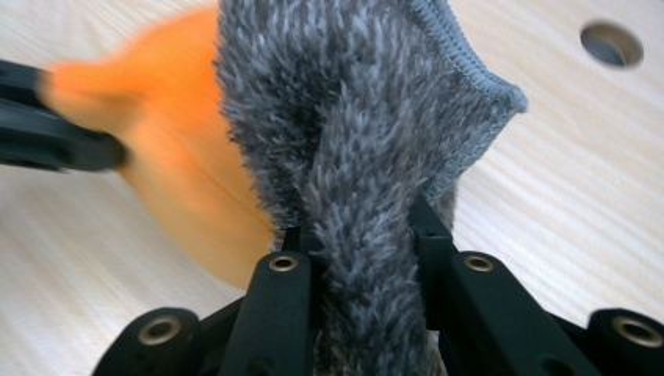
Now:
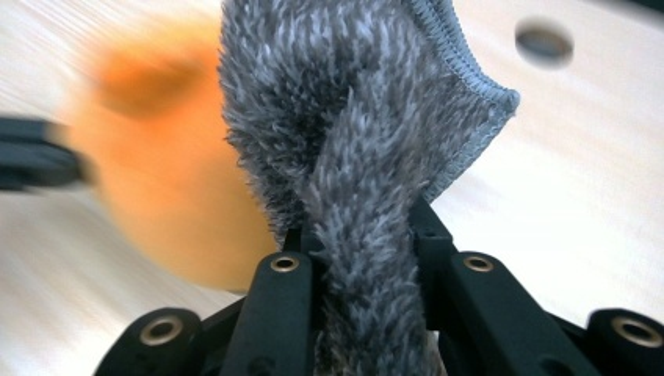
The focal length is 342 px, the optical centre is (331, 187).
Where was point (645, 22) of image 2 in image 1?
out of view
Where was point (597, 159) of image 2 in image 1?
[662, 173]
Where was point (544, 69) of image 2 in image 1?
[609, 71]
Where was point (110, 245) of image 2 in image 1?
[135, 218]
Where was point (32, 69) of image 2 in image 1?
[58, 20]
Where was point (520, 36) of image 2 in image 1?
[585, 32]
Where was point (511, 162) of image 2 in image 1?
[568, 168]
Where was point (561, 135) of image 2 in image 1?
[624, 144]
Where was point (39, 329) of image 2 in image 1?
[58, 302]
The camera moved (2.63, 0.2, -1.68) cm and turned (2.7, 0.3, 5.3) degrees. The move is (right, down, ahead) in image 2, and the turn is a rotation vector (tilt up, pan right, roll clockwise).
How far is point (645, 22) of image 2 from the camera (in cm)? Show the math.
In image 1: out of view, so can't triangulate
Estimated depth ≈ 31.3 cm
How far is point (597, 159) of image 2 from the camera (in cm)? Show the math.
In image 1: (662, 173)
Lens distortion: small
Without the rotation = (662, 173) rotated by (-2.7, -0.3, -5.3) degrees = (656, 159)
Parallax in x = 656 - 597 = 59 px
Pixels from centre = 656 - 331 = 325 px
Depth = (focal length * move right - pixels from centre * move ahead) / parallax = (342 * 2.63 - 325 * (-1.68)) / 59 = (899.46 - (-546)) / 59 = 1445.46 / 59 = 24.5 cm
